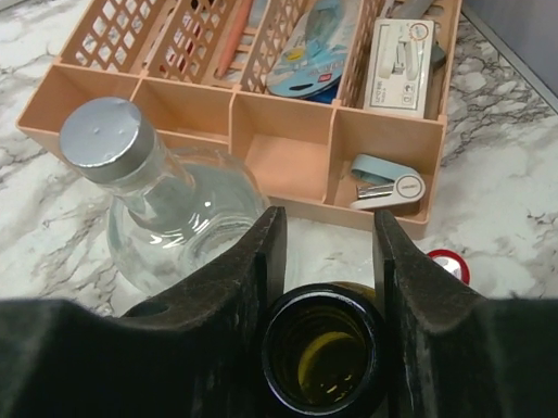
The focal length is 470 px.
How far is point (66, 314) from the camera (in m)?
0.04
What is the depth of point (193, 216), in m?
0.24
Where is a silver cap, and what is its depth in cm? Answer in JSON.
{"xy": [106, 133], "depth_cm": 18.1}
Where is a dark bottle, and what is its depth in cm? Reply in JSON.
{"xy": [320, 336], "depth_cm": 10.3}
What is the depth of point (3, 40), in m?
0.52
